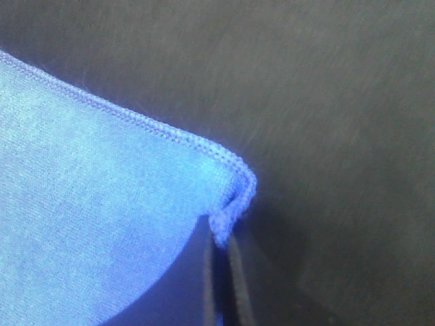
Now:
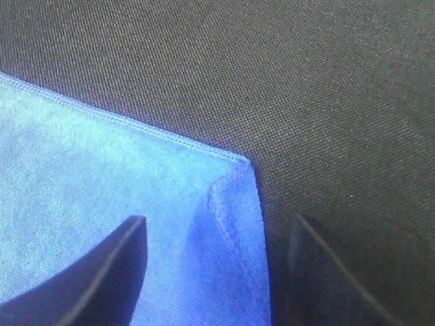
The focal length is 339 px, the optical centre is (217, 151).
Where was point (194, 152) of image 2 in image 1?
[203, 146]
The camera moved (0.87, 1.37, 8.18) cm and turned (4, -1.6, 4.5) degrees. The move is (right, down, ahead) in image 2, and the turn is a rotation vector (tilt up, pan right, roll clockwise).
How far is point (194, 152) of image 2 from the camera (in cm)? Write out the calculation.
In image 1: (203, 146)
Lens distortion: small
Corrected for the turn = (203, 146) rotated by (-4, 1.6, -4.5) degrees = (213, 170)
Shift in x = 213 − 194 = 19 px
Pixels from centre = 213 − 217 = -4 px
Depth = (focal length × move right − pixels from centre × move ahead) ÷ shift = (339 × 0.87 − (-4) × 8.18) ÷ 19 = (294.93 − (-32.72)) ÷ 19 = 327.65 ÷ 19 = 17.2 cm
